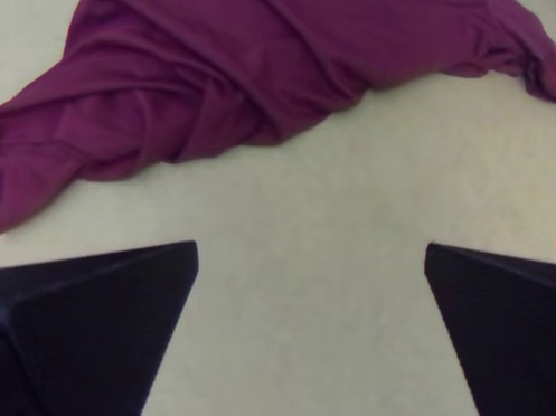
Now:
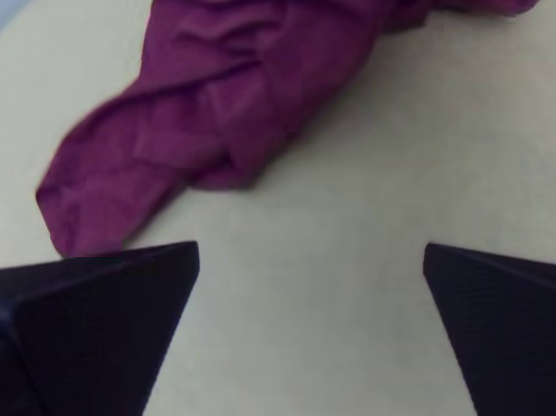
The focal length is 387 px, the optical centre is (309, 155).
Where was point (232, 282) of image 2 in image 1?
hidden
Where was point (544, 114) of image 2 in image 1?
[460, 224]
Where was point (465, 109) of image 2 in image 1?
[399, 198]
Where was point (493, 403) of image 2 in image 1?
on the gripper
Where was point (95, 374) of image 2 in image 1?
on the gripper
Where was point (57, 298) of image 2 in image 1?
on the gripper
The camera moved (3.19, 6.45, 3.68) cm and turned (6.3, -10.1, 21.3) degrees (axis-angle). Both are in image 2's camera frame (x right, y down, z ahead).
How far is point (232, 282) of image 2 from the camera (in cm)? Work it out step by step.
Same point in image 1: hidden, so can't triangulate
Depth by eye ≈ 23.0 cm
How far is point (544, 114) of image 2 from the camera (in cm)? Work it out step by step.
Same point in image 1: (460, 224)
Lens distortion: too large to triangulate
Depth by eye ≈ 26.3 cm
